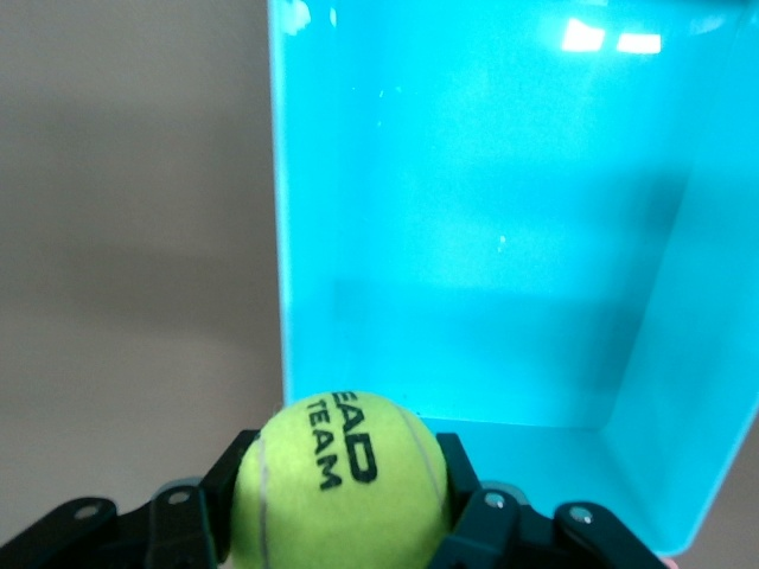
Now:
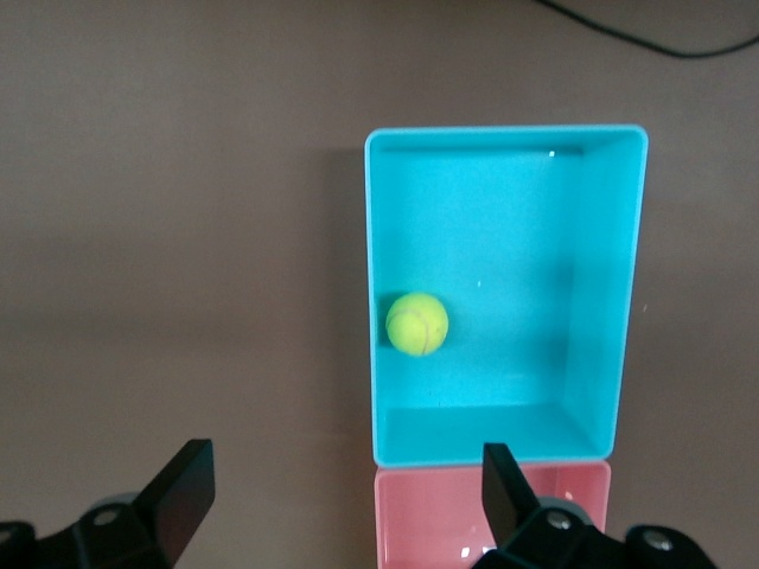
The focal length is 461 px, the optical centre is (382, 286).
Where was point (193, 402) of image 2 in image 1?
[51, 413]
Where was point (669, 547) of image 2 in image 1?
on the gripper
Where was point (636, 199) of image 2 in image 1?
out of view
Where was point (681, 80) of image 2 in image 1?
out of view
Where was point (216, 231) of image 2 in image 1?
[48, 164]
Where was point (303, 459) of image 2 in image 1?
hidden
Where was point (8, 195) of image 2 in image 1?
out of view
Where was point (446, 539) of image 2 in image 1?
out of view
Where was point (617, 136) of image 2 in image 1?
out of view
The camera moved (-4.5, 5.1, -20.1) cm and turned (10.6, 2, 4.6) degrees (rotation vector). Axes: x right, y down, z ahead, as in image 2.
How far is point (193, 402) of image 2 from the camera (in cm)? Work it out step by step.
In image 1: (51, 413)
Lens distortion: small
Without the rotation = (51, 413) rotated by (-10.6, -2, -4.6) degrees = (14, 547)
Shift in x = 14 − 193 = -179 px
Pixels from centre = 14 − 382 = -368 px
Depth = (focal length × move right − pixels from centre × move ahead) / shift = (461 × (-4.5) − (-368) × (-20.1)) / (-179) = (-2074.5 − 7396.8) / (-179) = -9471.3 / (-179) = 52.9 cm
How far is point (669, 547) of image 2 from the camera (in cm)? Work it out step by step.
In image 1: it moves with the camera, so can't triangulate
Estimated depth ≈ 9.3 cm
